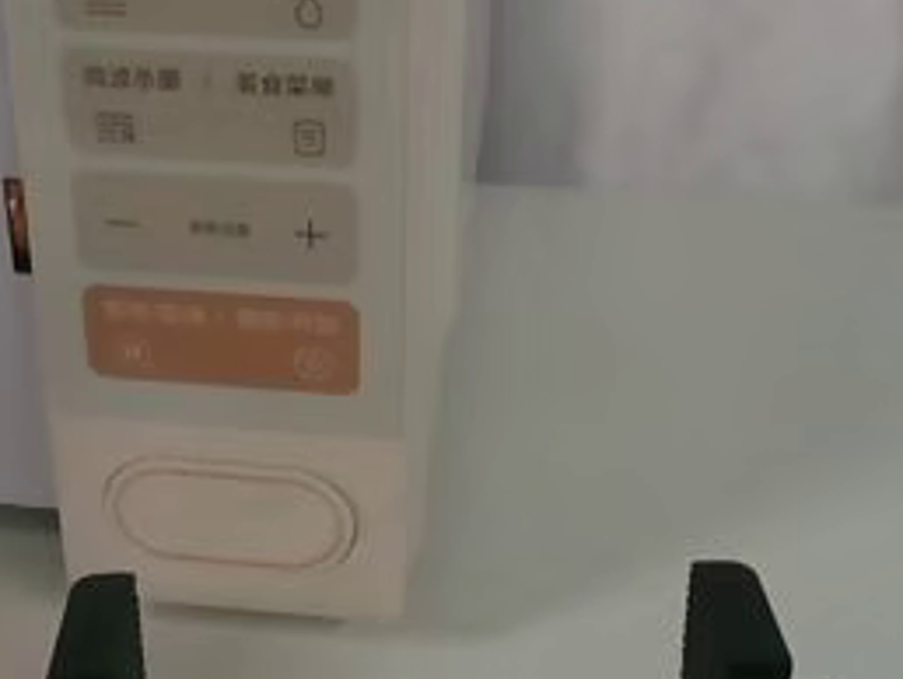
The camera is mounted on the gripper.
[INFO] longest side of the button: 5.6 centimeters
